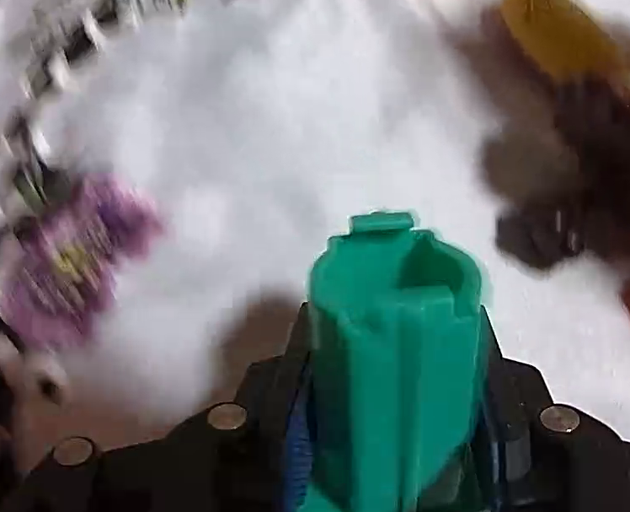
Is point column 441, row 174 at less than 30 centimeters from the camera?
1. Yes
2. No
1
If you measured straight from point column 16, row 124 to point column 565, row 126 with a ruler, what would you get?
1. 5.1 centimeters
2. 9.9 centimeters
3. 19.3 centimeters
4. 37.6 centimeters
3
Estimate depth: point column 627, row 421.
1. 4.8 centimeters
2. 12.1 centimeters
3. 7.6 centimeters
2
What's the camera depth reading for point column 565, row 126?
1. 29.1 centimeters
2. 13.8 centimeters
3. 61.5 centimeters
2
Compute the depth of point column 557, row 183 in camera coordinates.
1. 16.0 centimeters
2. 70.9 centimeters
3. 149.0 centimeters
4. 33.7 centimeters
1
Please tell me the depth of point column 488, row 233 as seen from the camera.
1. 31.5 centimeters
2. 45.6 centimeters
3. 21.8 centimeters
4. 15.1 centimeters
4
Could you estimate how far point column 16, row 124 is from the camera?
1. 17.0 centimeters
2. 29.8 centimeters
3. 9.7 centimeters
1
Point column 94, row 191 is how far from the camera?
1. 8.3 centimeters
2. 15.4 centimeters
2
